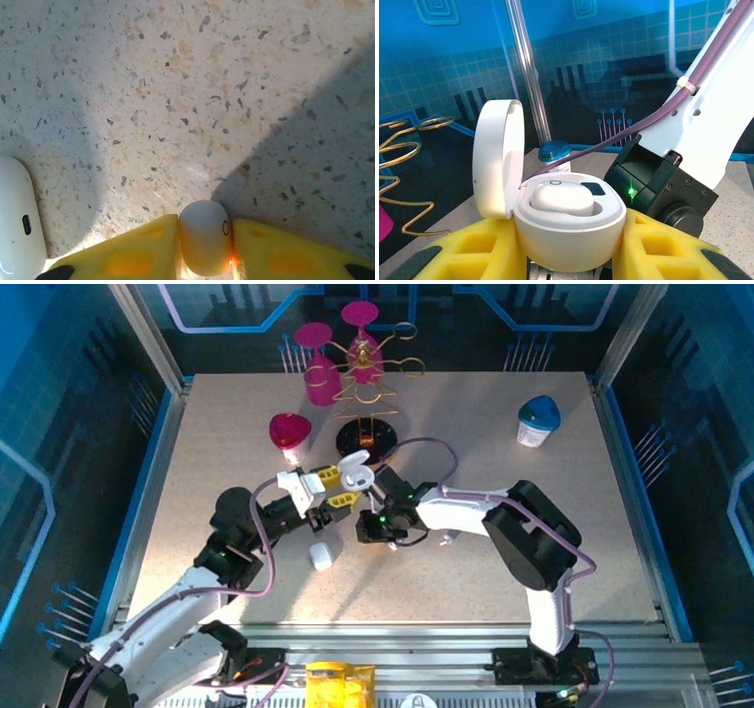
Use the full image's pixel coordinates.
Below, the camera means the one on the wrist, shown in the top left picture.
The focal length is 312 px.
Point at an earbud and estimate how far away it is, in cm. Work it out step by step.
Location: (204, 237)
Endpoints: (203, 200), (208, 275)
Span in pixels = sqrt((208 - 203)^2 + (275 - 200)^2) = 75 px
Physical span: about 2.1 cm
Depth = focal length * physical span / span in pixels = 312 * 2.1 / 75 = 8.7 cm
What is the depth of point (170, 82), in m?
0.096
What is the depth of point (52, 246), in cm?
13.9
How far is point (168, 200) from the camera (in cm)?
10.4
